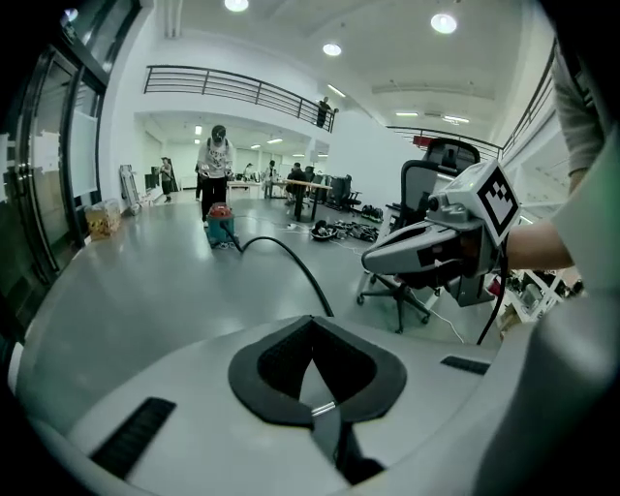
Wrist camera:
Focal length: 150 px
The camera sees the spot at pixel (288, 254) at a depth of 1.7 m.
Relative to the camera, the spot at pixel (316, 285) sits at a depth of 1.3 m.
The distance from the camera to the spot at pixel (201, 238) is 1.7 m.
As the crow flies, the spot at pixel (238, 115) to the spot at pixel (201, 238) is 3.8 m.
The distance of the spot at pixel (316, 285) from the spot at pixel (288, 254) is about 0.6 m.
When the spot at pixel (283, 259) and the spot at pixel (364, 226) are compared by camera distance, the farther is the spot at pixel (364, 226).
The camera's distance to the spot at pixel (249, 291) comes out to 1.1 m.
